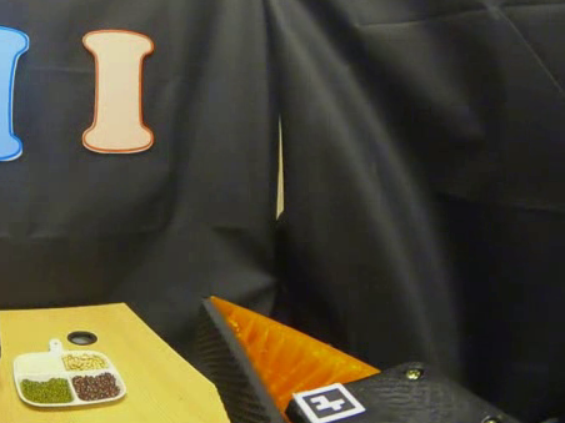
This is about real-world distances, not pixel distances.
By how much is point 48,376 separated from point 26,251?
0.322 m

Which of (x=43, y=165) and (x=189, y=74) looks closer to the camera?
(x=43, y=165)

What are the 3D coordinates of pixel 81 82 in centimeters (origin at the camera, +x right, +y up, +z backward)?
(-37.7, 28.3, -66.0)

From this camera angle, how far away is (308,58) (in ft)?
2.834

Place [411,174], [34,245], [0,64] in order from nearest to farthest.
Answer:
[0,64] → [34,245] → [411,174]

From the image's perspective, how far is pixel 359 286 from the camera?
865 millimetres

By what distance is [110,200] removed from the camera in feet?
2.469

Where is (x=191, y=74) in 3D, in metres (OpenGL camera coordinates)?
(-0.190, 0.346, -0.828)

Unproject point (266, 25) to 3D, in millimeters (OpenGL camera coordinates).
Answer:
(-5, 506, -900)

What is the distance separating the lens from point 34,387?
16.64 inches

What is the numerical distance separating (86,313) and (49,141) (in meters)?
0.401

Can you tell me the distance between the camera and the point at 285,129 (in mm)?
928

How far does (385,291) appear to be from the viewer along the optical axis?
830 millimetres

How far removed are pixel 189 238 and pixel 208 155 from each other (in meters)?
0.217

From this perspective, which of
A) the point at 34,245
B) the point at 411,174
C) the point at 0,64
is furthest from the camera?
the point at 411,174

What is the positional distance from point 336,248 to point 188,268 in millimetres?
339

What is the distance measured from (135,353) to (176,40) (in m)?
0.727

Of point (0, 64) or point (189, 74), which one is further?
point (189, 74)

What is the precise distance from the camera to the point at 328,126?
0.854m

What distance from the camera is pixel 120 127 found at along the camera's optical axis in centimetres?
73.4

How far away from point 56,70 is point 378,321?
889 mm

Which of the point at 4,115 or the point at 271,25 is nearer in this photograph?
the point at 4,115

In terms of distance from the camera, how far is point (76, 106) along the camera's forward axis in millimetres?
662
